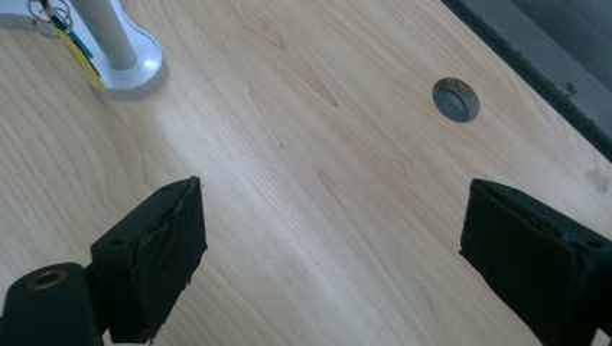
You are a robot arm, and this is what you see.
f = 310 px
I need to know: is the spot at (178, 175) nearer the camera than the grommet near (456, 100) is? yes
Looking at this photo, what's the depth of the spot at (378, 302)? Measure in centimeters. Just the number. 22.5
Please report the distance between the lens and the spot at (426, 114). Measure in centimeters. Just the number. 28.7
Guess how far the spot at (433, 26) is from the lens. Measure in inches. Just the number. 12.8
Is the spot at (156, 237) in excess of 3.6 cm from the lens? yes
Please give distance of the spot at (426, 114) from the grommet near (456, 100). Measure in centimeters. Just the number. 4.7
